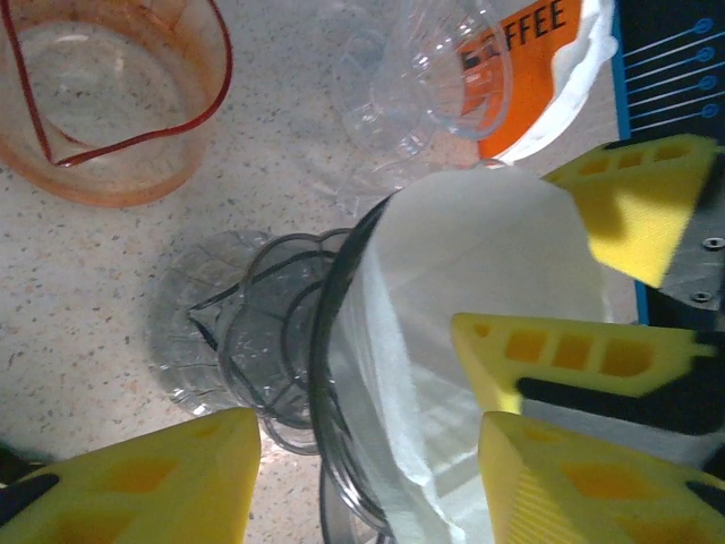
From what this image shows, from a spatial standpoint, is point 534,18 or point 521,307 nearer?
point 521,307

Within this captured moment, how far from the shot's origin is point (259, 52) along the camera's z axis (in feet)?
0.925

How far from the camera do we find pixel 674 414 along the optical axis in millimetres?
83

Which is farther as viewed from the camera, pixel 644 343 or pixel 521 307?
pixel 521 307

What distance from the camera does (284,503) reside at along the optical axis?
283 millimetres

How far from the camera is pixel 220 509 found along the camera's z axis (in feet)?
0.237

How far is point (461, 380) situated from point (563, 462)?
59 millimetres

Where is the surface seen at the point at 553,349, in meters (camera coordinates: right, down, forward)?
(0.047, 0.019, 0.108)

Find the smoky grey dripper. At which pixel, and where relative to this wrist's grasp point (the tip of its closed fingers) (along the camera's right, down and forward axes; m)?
(329, 374), offset (-0.009, -0.009, 0.013)

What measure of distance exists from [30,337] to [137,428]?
70 mm

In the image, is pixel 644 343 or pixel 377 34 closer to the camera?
pixel 644 343

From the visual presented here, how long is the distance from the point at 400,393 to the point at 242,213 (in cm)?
19.6

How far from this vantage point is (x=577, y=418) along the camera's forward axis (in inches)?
3.68

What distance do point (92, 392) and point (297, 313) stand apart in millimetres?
126

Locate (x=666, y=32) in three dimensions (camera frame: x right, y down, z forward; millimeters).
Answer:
(422, -331, 605)

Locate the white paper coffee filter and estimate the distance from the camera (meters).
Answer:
[476,283], 0.134 meters

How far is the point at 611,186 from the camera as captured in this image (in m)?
0.151

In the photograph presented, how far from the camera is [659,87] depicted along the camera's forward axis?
62.0cm

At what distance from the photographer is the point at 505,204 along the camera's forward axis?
13.3 centimetres
